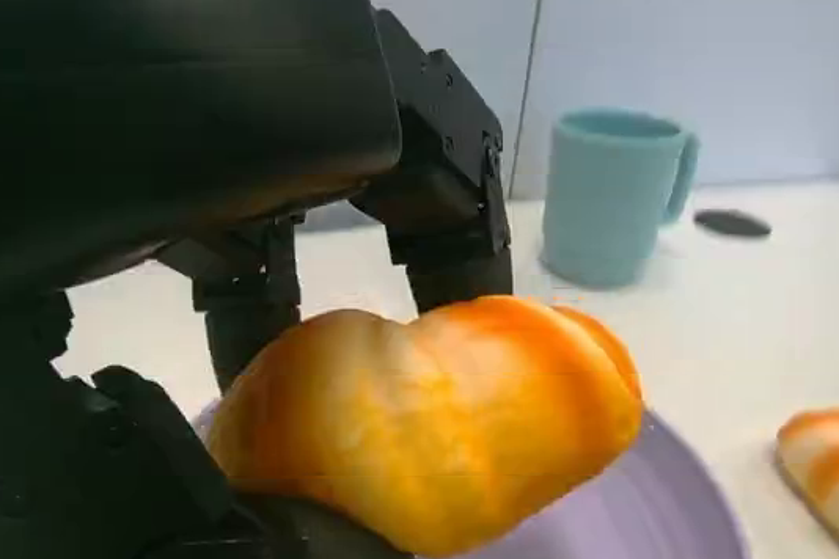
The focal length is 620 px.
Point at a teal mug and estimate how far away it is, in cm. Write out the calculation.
Location: (615, 190)
Edge pixels: (610, 288), (628, 111)
Apparent size = sqrt((628 - 610)**2 + (288 - 111)**2) = 178 px
Real size ~ 10.3 cm
Depth = focal length * real size / apparent size = 620 * 10.3 / 178 = 35.9 cm
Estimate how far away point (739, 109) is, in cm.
47.0
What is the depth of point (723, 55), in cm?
43.5
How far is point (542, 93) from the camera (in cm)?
42.4
